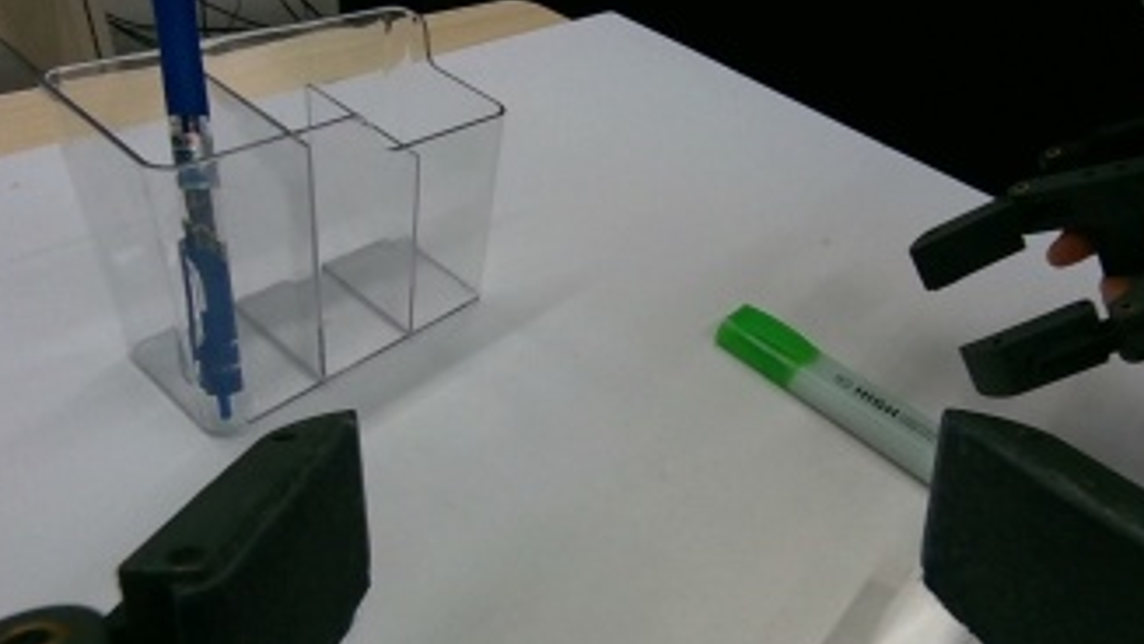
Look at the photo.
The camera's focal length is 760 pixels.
**How much is the width of the holder? I need it in meters. A rough figure will do. Return JSON.**
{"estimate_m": 0.13}

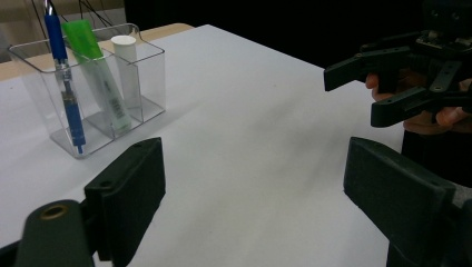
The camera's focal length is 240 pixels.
**How much is the width of the green highlighter at (77, 28)? I need it in meters. A rough figure will do. Return JSON.**
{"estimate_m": 0.02}

